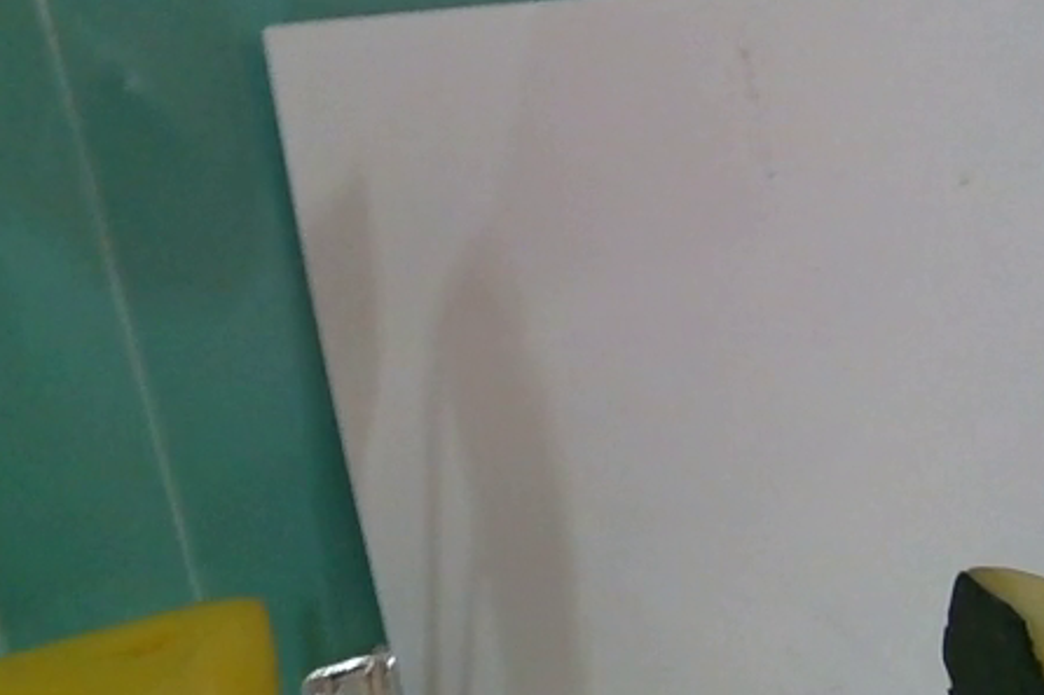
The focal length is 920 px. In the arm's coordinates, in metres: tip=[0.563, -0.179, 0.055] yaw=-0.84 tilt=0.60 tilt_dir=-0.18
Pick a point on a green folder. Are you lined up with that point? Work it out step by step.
Green folder: pixel (99, 443)
Going straight down, the gripper lands at: (495, 521)
Gap right in the image ≈ -0.045 m
Gap up in the image ≈ 0.017 m
Image right, in the arm's axes = (cos(yaw), sin(yaw)) = (cos(-0.84), sin(-0.84)) = (0.667, -0.745)
Image up, in the arm's axes = (-sin(yaw), cos(yaw)) = (0.745, 0.667)
Move = gap right · image right + gap up · image up = -0.045 · (0.667, -0.745) + 0.017 · (0.745, 0.667) = (-0.017, 0.045) m
Goal = tip + move = (0.563, -0.179) + (-0.017, 0.045) = (0.546, -0.134) m
Length of the move = √((-0.017)² + 0.045²) = 0.048 m
Lined up (within 0.02 m)? 0.048 ≥ 0.02, so no
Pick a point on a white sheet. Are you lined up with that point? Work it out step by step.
White sheet: pixel (754, 307)
Going straight down, the gripper lands at: (495, 521)
Gap right in the image ≈ 0.042 m
Gap up in the image ≈ 0.026 m
Image right, in the arm's axes = (cos(yaw), sin(yaw)) = (cos(-0.84), sin(-0.84)) = (0.667, -0.745)
Image up, in the arm's axes = (-sin(yaw), cos(yaw)) = (0.745, 0.667)
Move = gap right · image right + gap up · image up = 0.042 · (0.667, -0.745) + 0.026 · (0.745, 0.667) = (0.047, -0.014) m
Goal = tip + move = (0.563, -0.179) + (0.047, -0.014) = (0.610, -0.193) m
Length of the move = √(0.047² + (-0.014)²) = 0.049 m
Lined up (within 0.02 m)? 0.049 ≥ 0.02, so no
